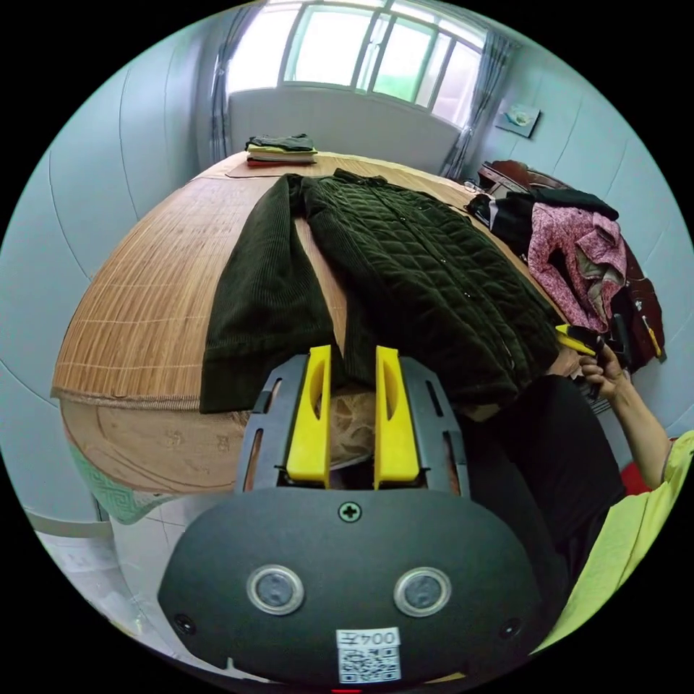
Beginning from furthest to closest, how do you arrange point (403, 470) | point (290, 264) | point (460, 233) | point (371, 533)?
point (460, 233)
point (290, 264)
point (403, 470)
point (371, 533)

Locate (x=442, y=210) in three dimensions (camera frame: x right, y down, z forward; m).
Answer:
(0.287, -0.437, 0.498)

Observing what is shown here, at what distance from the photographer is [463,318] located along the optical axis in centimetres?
27.8

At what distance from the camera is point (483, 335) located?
0.862ft

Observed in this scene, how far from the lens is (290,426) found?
7.5 cm

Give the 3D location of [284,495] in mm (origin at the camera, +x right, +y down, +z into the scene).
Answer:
(-18, 41, 49)

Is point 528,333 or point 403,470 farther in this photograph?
point 528,333

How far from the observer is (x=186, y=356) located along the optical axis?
182mm

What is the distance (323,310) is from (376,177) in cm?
71.1

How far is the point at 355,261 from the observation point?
0.251m

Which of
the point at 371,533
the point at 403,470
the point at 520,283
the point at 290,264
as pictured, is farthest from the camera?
the point at 520,283

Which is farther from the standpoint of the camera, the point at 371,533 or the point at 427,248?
the point at 427,248

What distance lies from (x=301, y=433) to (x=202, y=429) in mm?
149

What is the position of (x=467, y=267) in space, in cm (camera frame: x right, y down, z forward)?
(25.4, -18.4, 37.0)

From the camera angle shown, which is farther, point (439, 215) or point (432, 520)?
point (439, 215)

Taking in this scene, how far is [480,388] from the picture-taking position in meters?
0.162

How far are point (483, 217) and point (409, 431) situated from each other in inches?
43.70

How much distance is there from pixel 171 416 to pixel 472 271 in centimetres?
53.7

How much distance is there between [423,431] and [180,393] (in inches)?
8.56

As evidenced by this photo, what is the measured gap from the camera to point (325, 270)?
291mm

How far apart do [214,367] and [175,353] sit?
2.72 inches

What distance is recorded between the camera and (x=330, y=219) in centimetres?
30.9

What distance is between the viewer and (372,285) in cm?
23.2
